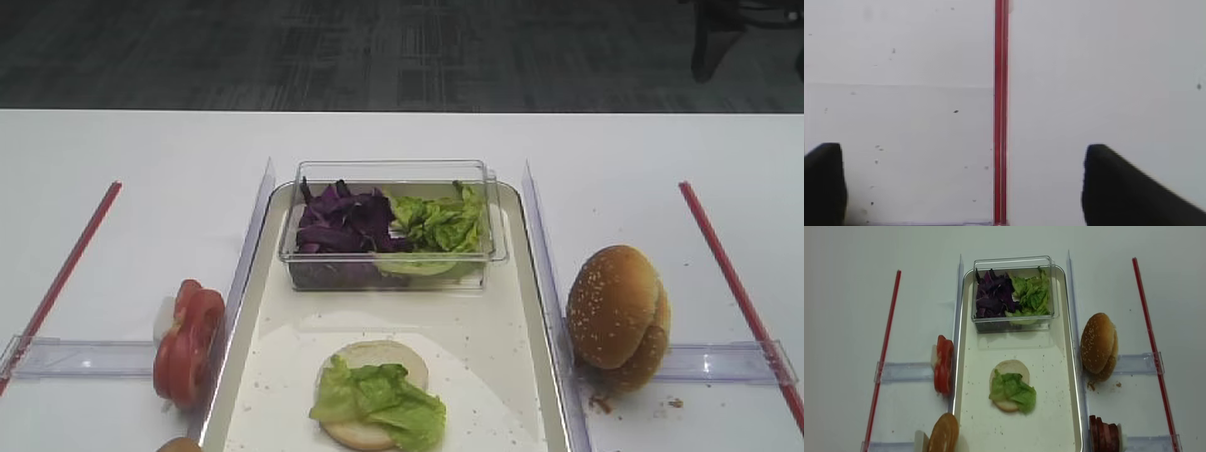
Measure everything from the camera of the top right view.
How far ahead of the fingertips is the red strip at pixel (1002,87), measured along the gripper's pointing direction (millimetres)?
182 millimetres
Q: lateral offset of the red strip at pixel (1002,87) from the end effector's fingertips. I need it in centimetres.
Right 3.1 centimetres
